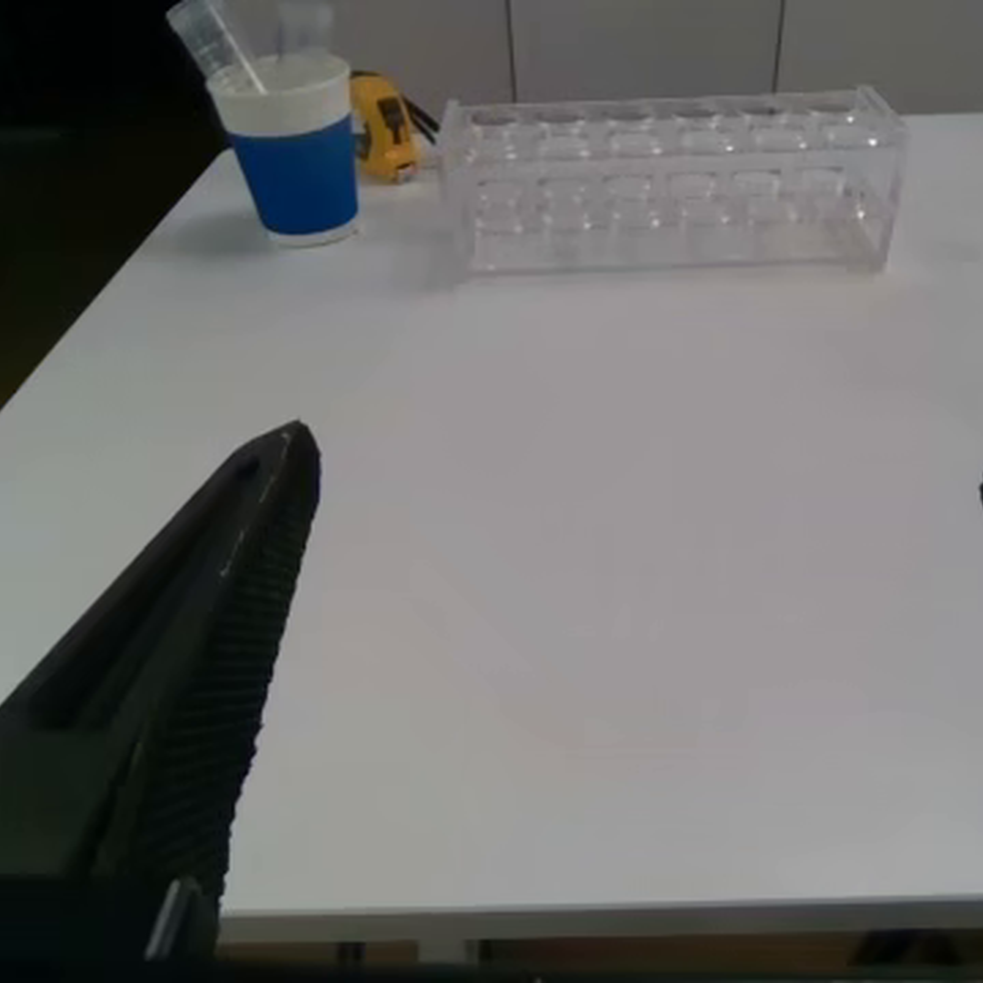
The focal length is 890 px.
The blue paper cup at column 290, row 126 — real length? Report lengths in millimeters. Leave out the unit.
99
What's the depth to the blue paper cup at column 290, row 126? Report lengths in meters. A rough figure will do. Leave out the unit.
0.48
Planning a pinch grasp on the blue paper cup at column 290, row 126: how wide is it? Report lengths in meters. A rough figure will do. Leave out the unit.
0.06
